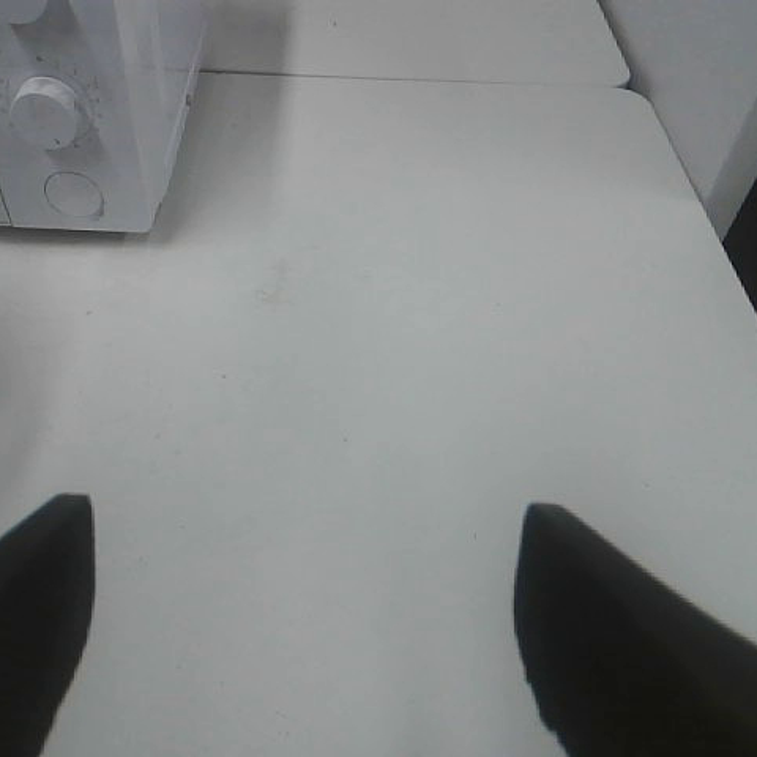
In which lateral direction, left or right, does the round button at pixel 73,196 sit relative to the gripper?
Left.
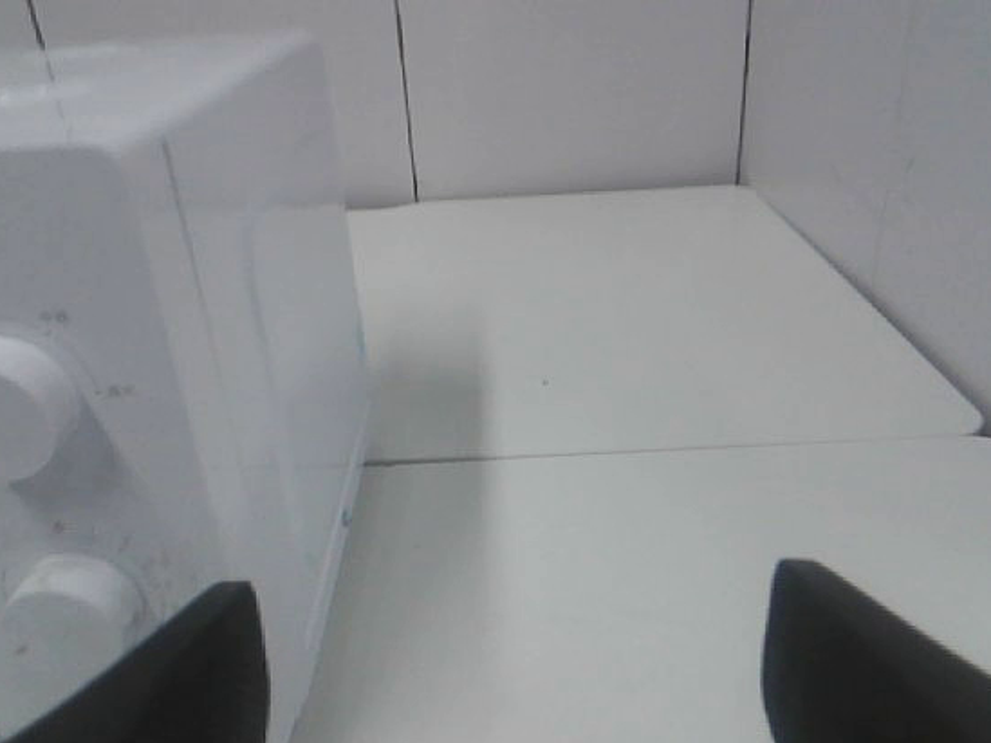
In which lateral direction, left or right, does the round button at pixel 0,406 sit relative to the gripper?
Left.
